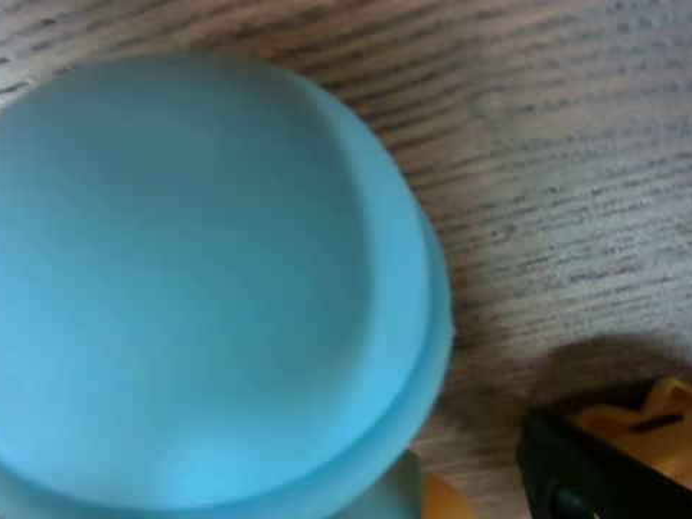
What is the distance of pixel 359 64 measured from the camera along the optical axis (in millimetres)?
68

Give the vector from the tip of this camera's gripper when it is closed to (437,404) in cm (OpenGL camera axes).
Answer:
(2.8, 0.5, -0.5)

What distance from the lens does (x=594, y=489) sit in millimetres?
75

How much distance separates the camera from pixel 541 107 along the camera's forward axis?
7.4 cm

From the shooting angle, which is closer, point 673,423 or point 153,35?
point 153,35

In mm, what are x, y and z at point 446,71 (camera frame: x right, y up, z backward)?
(14, 28, -70)

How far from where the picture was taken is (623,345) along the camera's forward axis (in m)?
0.097

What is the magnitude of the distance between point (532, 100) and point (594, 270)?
0.112 feet

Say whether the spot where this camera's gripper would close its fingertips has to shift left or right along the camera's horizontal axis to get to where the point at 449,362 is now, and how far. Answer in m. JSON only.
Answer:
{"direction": "right", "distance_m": 0.029}

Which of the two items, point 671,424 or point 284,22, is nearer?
point 284,22

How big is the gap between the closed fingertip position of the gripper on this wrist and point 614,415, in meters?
0.064

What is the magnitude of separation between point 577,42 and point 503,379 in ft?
0.205

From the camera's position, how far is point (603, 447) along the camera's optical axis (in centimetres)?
7.8

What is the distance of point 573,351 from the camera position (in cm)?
9.6

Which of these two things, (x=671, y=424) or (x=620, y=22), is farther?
(x=671, y=424)

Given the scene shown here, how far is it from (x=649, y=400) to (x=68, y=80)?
0.119 m

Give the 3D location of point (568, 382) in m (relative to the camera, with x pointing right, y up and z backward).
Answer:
(0.045, -0.025, -0.100)

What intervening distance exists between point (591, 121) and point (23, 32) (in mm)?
85

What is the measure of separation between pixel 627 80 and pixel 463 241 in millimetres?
34

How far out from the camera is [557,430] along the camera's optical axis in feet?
0.282

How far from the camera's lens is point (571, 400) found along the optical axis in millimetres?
102

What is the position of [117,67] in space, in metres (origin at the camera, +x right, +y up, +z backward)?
(-0.031, 0.026, -0.061)

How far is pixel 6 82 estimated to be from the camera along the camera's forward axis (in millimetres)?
63

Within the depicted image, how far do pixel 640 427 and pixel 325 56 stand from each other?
0.299ft
